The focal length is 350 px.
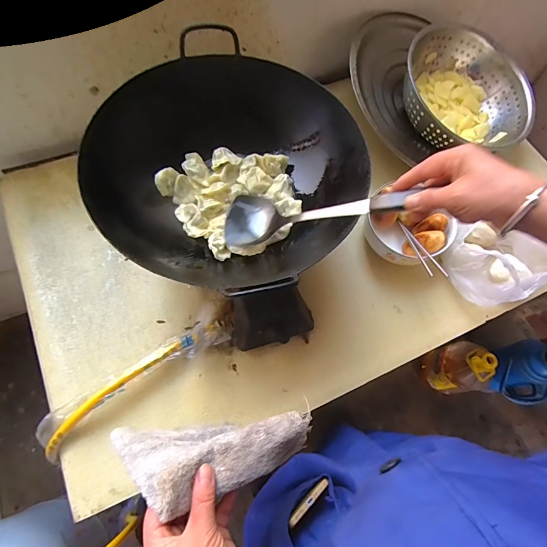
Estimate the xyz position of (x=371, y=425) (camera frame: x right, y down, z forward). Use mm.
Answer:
(353, 549, 1269)

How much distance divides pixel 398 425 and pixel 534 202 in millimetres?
1151

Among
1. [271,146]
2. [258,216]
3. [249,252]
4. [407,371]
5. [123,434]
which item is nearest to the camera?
[123,434]

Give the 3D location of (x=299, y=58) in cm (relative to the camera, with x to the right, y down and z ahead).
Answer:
(6.3, -51.9, 85.0)

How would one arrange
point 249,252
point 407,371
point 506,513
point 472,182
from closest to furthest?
point 506,513 → point 472,182 → point 249,252 → point 407,371

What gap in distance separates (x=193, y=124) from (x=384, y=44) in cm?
49.2

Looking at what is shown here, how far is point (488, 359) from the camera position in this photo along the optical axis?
105.4 centimetres

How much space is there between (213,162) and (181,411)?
0.45m

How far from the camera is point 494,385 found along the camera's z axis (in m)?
1.19

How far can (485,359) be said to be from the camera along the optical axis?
104.6 centimetres

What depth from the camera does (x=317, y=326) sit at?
2.226ft

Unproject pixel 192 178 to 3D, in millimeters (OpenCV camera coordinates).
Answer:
(-147, -172, 640)

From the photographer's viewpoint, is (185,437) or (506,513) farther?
(185,437)

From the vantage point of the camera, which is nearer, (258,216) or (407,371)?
(258,216)

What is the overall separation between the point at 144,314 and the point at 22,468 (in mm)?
957

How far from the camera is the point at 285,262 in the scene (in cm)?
62.3

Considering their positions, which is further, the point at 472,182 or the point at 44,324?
the point at 44,324

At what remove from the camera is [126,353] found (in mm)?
638

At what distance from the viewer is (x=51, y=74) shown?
0.67 meters

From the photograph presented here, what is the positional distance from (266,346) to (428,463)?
409mm

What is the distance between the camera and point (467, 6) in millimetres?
908

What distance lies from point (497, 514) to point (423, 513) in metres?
0.04

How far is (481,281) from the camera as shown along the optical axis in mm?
651
